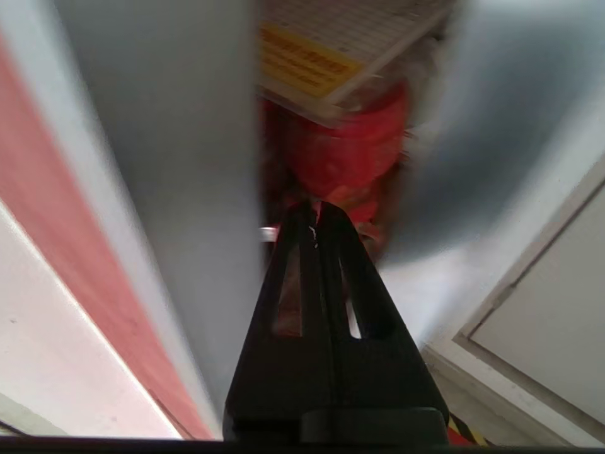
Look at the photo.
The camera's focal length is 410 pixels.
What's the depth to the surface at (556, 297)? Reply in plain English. 92.4 centimetres or so.
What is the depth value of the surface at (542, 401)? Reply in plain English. Around 113.0 centimetres.
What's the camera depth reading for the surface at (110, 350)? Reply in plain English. That's 38.6 centimetres.
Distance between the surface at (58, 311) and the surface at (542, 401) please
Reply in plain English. About 124.2 centimetres apart.
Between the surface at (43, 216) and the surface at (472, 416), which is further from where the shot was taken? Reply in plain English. My answer is the surface at (472, 416).
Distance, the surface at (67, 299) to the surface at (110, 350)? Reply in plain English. That's roughly 9.3 centimetres.
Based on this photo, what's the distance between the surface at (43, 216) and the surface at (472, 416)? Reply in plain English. I get 129.3 centimetres.
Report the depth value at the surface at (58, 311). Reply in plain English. Close to 31.4 centimetres.
